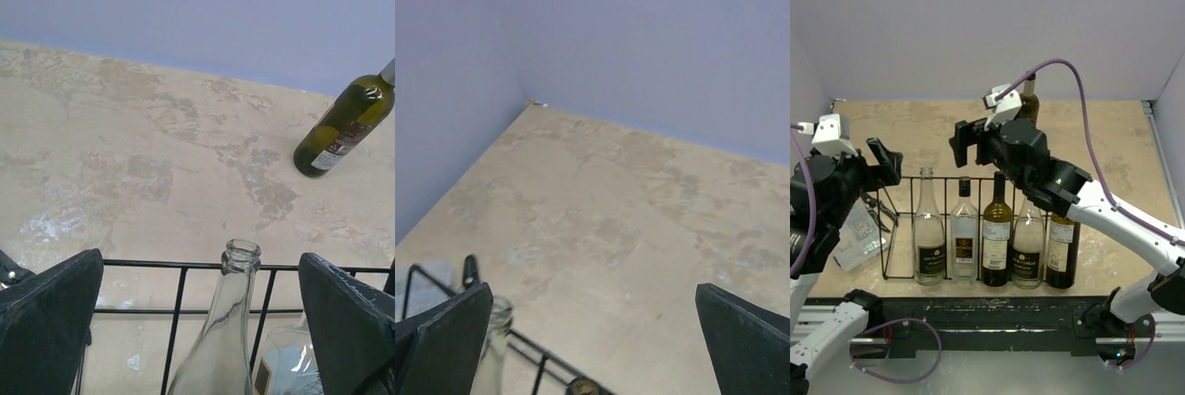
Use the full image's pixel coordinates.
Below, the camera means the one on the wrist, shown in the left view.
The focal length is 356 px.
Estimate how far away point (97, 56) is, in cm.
64.8
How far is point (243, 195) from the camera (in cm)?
60.3
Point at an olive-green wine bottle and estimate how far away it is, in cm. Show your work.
Location: (350, 112)
Opposite edges: (347, 85), (382, 120)
Span in the image = √((382 - 347)² + (120 - 85)²) = 49 px
Actual span ≈ 7.4 cm
Depth = focal length · actual span / span in the image = 356 · 7.4 / 49 = 53.8 cm
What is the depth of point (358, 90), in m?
0.51
